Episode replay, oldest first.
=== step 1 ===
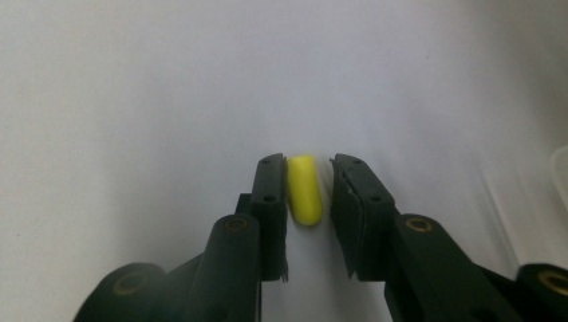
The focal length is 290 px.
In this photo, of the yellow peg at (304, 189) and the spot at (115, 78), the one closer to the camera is the yellow peg at (304, 189).
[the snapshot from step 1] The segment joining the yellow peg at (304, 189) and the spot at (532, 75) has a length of 0.11 meters.
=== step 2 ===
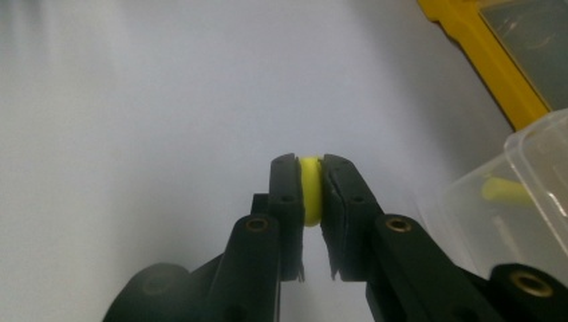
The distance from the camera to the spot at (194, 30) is 0.23 meters.
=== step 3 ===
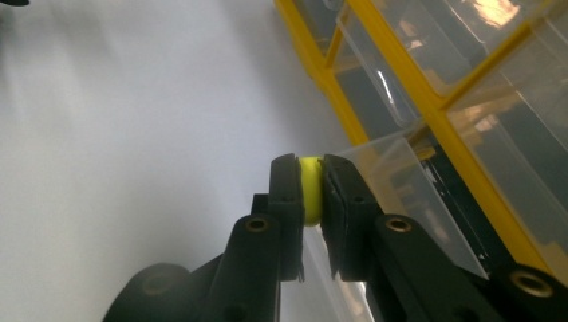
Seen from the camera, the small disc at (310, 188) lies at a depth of 0.09 meters.
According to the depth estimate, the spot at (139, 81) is 0.31 meters from the camera.
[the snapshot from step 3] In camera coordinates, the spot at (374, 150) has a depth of 0.19 meters.
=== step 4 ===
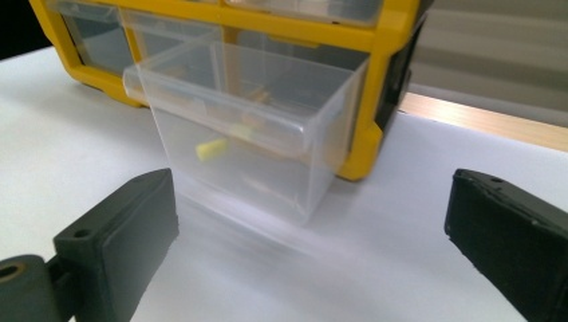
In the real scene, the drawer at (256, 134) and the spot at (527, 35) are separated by 1.43 meters, point to point.
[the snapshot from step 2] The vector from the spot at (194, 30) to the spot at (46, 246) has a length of 0.18 meters.
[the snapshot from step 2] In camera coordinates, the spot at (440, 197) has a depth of 0.18 meters.
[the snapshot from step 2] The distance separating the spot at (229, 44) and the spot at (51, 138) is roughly 0.14 meters.
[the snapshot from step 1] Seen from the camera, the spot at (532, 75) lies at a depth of 0.12 meters.
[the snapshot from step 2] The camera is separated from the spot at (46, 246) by 0.17 meters.
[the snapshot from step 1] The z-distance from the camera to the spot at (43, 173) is 0.12 meters.
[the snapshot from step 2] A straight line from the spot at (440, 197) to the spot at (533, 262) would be 0.06 meters long.
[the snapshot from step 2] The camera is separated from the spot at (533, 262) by 0.16 meters.
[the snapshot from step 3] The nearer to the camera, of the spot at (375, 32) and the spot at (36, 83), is the spot at (375, 32).
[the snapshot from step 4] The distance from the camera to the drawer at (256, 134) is 0.14 meters.
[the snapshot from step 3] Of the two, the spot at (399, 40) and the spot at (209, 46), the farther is the spot at (209, 46).
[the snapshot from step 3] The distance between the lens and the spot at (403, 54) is 0.20 meters.
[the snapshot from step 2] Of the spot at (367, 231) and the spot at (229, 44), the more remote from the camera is the spot at (229, 44).
